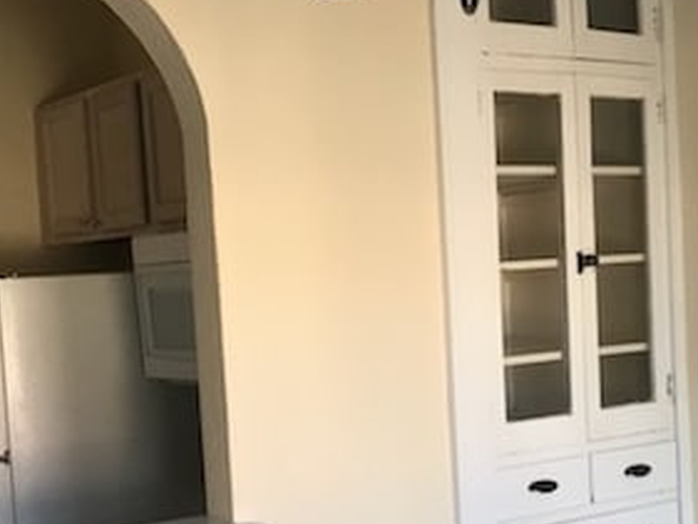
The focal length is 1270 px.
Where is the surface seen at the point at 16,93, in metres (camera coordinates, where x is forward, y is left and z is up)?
(4.05, 1.04, 0.52)

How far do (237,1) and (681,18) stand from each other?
1.30 meters

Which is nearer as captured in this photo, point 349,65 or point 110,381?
point 349,65

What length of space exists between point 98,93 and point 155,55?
3.47ft

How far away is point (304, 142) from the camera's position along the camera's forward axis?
2.71 metres

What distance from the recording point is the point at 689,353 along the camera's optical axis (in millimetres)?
3314

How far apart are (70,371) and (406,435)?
40.0 inches

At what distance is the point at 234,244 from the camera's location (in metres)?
2.60

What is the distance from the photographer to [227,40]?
262 cm

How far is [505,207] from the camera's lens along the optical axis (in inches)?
122

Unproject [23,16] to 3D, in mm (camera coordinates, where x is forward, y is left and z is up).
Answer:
(4076, 1019, 766)

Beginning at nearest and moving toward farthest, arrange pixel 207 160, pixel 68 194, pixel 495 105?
pixel 207 160, pixel 495 105, pixel 68 194

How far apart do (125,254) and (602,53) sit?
1.66 meters

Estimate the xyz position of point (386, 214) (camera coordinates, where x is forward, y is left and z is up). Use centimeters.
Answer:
(282, -8, 10)

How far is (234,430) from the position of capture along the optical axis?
8.48 ft

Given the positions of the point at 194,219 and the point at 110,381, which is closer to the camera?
the point at 194,219

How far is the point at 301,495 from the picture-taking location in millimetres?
2665

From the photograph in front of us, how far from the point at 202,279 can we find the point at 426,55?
747 mm

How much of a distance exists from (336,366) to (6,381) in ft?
3.30

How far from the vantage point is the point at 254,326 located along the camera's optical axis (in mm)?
2614

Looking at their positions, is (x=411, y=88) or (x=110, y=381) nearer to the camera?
(x=411, y=88)

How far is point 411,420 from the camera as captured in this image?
9.33 ft

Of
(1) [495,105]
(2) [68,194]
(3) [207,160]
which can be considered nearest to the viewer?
(3) [207,160]
